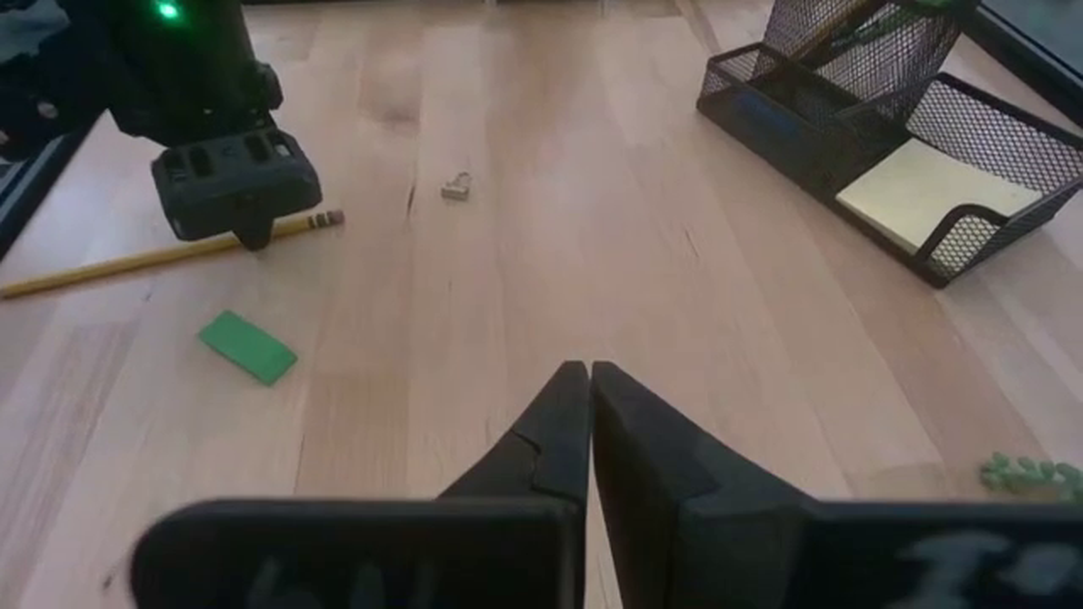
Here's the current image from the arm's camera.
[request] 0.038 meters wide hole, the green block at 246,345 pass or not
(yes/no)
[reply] yes
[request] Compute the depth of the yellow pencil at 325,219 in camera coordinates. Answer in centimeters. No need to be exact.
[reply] about 33 centimeters
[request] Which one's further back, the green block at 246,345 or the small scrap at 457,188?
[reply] the small scrap
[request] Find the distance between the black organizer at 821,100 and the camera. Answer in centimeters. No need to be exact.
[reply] about 38 centimeters
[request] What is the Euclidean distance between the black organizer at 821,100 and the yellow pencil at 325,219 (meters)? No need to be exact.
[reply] about 0.34 meters
